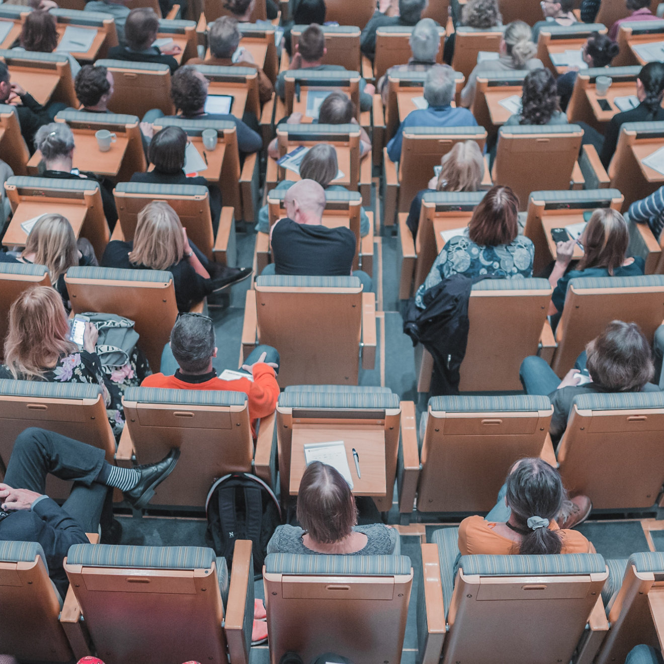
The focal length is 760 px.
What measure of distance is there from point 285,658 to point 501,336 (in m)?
1.73

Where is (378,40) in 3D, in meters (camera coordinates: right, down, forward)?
(0.35, -2.22, 5.77)

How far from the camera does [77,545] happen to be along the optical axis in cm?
224

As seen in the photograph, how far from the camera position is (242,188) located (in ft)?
16.0

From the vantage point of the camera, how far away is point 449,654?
100 inches

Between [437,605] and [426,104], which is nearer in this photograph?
[437,605]

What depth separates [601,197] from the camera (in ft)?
12.7

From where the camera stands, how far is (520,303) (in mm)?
3275

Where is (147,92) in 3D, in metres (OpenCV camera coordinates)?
(-1.25, -1.63, 5.14)

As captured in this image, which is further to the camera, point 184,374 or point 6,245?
point 6,245

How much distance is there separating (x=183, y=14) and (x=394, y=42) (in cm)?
300

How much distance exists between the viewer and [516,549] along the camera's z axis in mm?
2426

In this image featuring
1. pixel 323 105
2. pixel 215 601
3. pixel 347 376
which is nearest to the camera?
pixel 215 601

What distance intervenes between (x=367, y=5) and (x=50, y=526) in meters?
5.57

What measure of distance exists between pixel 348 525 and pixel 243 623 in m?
0.49

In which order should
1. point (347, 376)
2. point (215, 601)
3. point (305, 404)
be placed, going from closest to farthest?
1. point (215, 601)
2. point (305, 404)
3. point (347, 376)

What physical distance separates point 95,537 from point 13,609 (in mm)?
414

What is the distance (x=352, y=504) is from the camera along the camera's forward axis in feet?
7.84

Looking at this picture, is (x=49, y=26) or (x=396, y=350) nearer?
(x=396, y=350)

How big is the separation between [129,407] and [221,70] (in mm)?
3197

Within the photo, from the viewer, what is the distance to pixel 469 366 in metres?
3.63

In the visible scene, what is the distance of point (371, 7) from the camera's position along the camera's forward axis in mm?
6715

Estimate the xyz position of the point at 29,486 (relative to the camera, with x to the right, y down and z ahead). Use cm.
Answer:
(-113, 58, 283)
